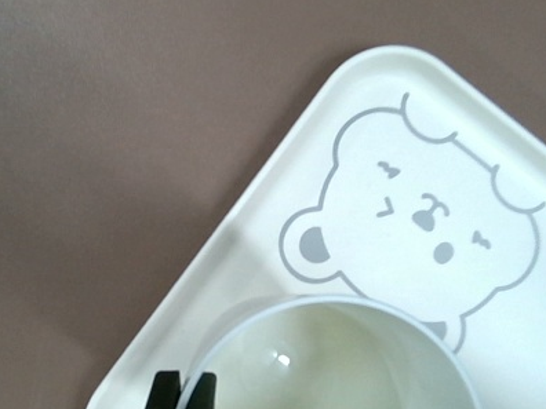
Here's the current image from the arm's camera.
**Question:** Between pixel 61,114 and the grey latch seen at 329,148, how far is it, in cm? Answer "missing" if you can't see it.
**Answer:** missing

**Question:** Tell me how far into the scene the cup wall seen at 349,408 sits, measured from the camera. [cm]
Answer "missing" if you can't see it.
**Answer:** 18.8 centimeters

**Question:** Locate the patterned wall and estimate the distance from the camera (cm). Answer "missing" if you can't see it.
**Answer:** missing

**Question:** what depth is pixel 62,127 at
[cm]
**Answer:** 21.4 centimeters

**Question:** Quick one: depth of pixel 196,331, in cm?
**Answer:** 21.8 centimeters

